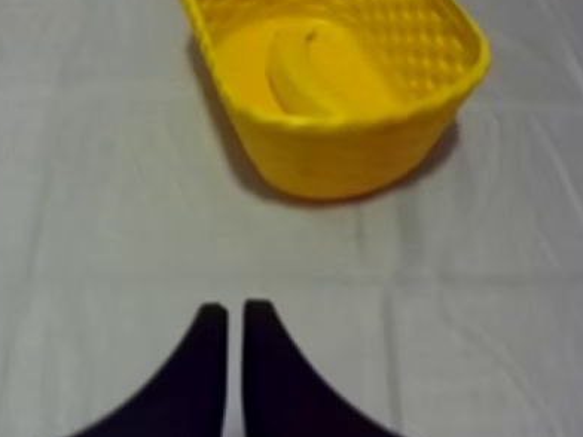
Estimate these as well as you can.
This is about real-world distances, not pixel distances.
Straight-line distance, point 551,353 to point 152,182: 11.8 in.
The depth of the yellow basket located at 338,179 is 14.3 in.
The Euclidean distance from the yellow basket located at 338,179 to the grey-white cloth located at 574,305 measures 7.6 in.
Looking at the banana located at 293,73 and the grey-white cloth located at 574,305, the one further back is the banana.
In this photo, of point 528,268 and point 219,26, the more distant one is point 219,26.
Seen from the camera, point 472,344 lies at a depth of 13.9 in.
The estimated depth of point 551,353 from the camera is 13.9 in.
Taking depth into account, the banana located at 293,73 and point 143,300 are 8.5 in apart.
